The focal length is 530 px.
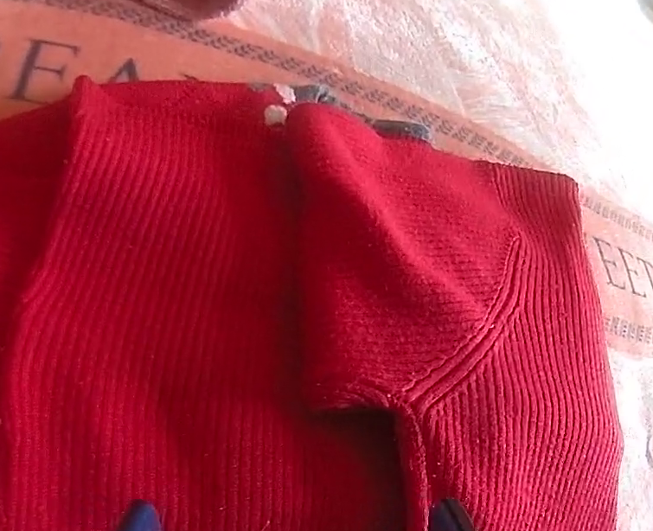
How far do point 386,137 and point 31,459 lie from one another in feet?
0.72

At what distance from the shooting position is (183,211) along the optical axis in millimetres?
185

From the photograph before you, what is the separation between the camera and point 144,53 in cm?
23.5

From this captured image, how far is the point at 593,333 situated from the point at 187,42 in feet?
0.81

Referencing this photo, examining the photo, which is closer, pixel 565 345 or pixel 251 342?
pixel 251 342

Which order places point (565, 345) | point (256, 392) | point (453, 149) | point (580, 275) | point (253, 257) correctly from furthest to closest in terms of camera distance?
point (453, 149), point (580, 275), point (565, 345), point (253, 257), point (256, 392)

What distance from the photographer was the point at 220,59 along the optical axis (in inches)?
10.09

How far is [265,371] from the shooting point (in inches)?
6.95

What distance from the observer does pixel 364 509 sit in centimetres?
16.3

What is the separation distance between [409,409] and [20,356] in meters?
0.13

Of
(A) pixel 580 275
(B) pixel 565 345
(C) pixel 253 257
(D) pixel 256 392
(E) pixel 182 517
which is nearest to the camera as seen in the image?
(E) pixel 182 517

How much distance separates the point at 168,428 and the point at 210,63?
7.13 inches

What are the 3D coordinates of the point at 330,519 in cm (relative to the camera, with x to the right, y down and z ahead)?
(0.2, 8.2, 15.9)

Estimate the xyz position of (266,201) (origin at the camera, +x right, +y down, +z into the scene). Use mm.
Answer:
(-23, -25, 209)

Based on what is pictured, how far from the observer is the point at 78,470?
13.8cm

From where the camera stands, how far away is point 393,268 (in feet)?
0.62

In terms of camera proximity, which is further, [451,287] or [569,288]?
[569,288]

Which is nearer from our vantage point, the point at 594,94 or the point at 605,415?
the point at 605,415

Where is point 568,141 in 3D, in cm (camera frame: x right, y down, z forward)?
(21.0, -11.6, 42.5)

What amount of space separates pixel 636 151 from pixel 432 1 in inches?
11.33

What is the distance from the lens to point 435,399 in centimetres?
17.2

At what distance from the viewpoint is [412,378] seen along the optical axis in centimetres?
17.3

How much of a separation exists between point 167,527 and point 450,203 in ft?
0.60
